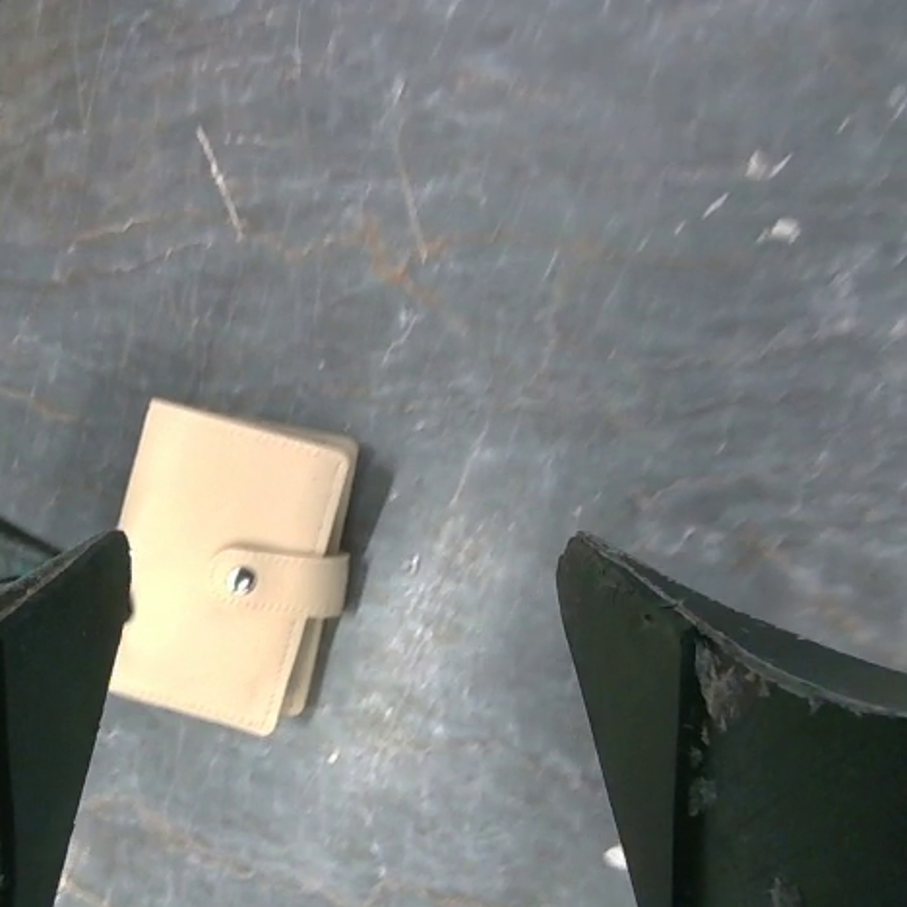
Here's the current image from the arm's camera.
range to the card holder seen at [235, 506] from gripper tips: 12.5 centimeters
